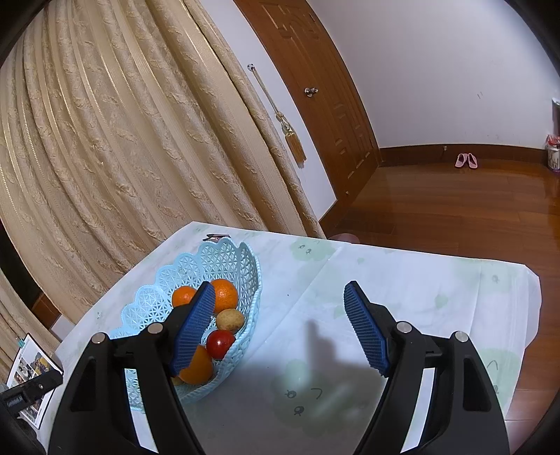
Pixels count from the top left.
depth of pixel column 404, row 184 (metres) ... 1.631
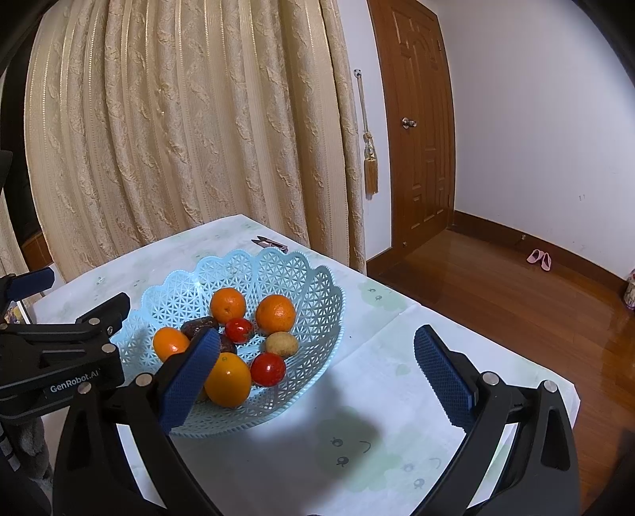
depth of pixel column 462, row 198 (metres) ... 1.949
